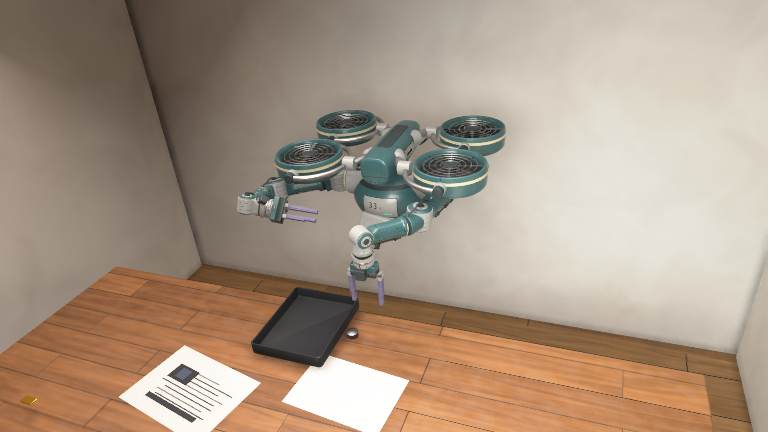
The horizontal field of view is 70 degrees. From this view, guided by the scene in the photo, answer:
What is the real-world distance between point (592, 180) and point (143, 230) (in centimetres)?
244.1

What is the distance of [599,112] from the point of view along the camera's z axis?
233.2cm

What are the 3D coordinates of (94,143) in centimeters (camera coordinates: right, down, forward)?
(-147.1, -36.8, 280.2)

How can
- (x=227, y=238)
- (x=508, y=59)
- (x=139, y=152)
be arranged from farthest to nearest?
(x=227, y=238) > (x=139, y=152) > (x=508, y=59)

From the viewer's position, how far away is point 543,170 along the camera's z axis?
8.355 ft

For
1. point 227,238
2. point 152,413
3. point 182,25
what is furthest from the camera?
point 227,238

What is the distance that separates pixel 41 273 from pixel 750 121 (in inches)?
123.90

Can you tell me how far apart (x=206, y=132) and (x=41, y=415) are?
1.829 meters

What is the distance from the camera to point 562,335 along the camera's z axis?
286.4 centimetres

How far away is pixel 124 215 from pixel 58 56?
88.1 centimetres

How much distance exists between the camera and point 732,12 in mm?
1997

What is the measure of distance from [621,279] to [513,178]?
72.9cm

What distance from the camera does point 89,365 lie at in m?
1.850

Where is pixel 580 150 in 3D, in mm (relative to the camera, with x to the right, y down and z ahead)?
(870, -290, 2440)

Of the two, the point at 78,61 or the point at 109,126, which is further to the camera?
the point at 109,126

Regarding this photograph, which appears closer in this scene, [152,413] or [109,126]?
[152,413]

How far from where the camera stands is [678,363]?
8.657 ft

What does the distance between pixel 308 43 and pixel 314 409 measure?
5.732 feet

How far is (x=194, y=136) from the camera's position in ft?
10.483

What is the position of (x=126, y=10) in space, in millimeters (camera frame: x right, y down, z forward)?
(-1353, -1080, 2896)

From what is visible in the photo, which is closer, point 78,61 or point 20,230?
point 20,230

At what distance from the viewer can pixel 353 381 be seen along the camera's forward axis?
1693mm

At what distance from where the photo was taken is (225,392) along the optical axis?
1694 millimetres
